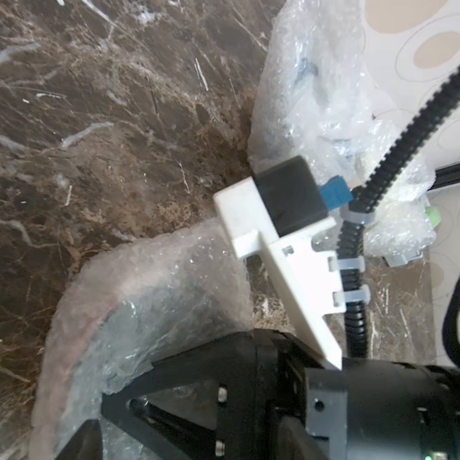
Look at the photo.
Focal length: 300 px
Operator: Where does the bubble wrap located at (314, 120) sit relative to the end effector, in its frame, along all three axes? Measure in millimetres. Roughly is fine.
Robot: right 96 / up 75 / forward 188
